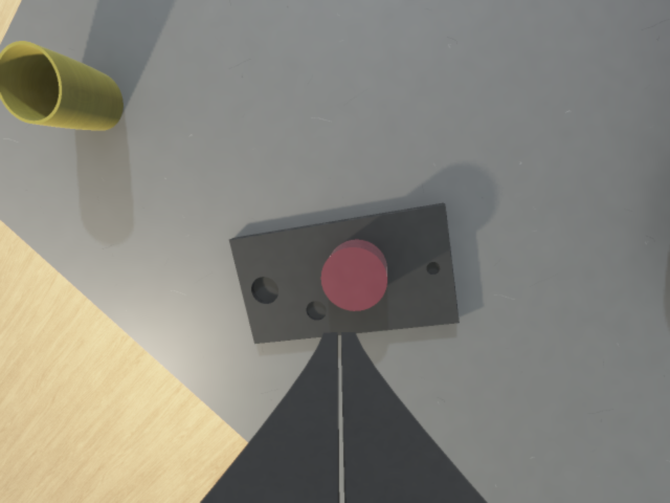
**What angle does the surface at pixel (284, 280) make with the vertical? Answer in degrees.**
90

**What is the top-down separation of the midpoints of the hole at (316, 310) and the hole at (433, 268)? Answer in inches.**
3.4

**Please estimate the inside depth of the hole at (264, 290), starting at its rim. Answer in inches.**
0.2

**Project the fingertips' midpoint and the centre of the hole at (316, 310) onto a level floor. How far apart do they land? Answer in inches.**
2.1

